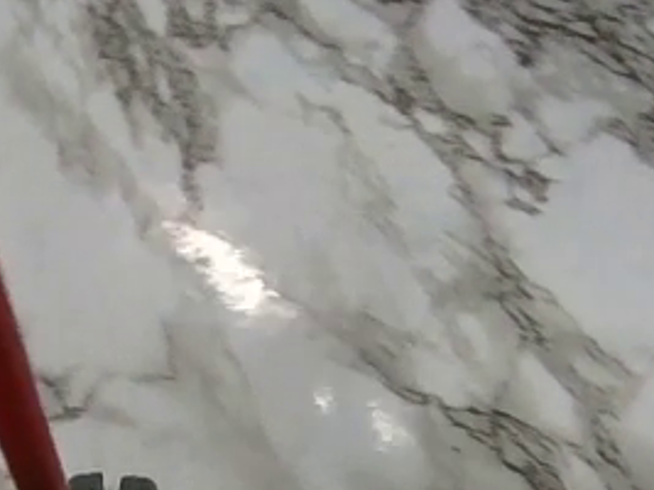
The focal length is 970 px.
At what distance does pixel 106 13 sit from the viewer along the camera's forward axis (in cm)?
29.6

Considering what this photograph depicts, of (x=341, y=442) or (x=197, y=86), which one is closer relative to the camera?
(x=341, y=442)

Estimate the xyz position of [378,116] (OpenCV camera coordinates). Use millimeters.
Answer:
(13, -34, 276)

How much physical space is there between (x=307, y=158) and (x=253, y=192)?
17 mm

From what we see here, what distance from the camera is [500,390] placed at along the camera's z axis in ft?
0.817

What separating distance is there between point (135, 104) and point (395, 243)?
0.087 metres

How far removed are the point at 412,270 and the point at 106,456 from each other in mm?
95

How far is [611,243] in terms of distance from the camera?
0.850ft

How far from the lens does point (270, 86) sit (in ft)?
0.926

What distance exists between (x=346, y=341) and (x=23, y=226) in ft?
0.329

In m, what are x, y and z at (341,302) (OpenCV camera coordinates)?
(0.003, 0.015, 0.260)

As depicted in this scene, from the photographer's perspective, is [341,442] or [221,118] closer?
[341,442]

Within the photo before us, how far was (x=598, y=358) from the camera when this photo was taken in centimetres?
25.0

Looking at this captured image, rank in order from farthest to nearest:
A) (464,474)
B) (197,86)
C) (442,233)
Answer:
1. (197,86)
2. (442,233)
3. (464,474)

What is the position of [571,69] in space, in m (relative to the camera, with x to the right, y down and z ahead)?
(0.063, -0.045, 0.276)

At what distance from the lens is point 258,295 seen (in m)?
0.262

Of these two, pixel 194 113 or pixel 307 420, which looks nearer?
pixel 307 420

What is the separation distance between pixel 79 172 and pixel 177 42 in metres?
0.048

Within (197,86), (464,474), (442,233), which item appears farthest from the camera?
(197,86)

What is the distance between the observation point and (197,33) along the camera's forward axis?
290 millimetres

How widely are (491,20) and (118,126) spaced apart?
107mm

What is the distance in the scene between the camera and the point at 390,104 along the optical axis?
0.277 metres

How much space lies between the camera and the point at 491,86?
27.6 centimetres
